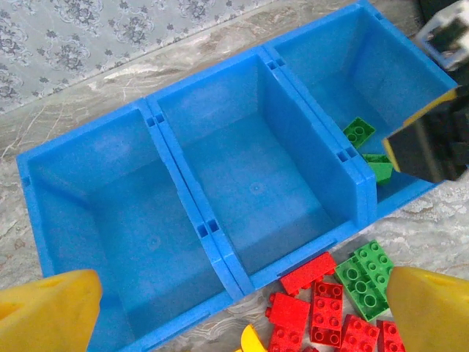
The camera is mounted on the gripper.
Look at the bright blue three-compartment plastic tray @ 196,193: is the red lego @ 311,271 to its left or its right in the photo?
right

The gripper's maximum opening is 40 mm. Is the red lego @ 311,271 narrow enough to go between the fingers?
Yes.

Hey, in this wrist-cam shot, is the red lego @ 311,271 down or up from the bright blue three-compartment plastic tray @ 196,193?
down

